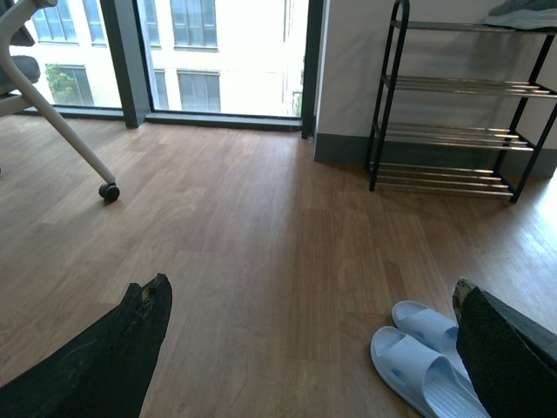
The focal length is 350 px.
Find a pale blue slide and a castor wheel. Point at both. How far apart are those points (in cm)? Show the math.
Pale blue slide: at (419, 374), depth: about 54.7 cm
Castor wheel: at (109, 192), depth: about 103.9 cm
Difference across the image: about 79.8 cm
Depth difference = 103.9 - 54.7 = 49.2 cm
Total distance = sqrt(difference across the image^2 + depth difference^2) = sqrt(79.8^2 + 49.2^2) = 93.7 cm
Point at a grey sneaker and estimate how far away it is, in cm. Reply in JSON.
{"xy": [528, 16], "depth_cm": 90.8}
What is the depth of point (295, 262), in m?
0.857
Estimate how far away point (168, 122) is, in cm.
167.1
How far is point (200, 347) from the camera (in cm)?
64.9
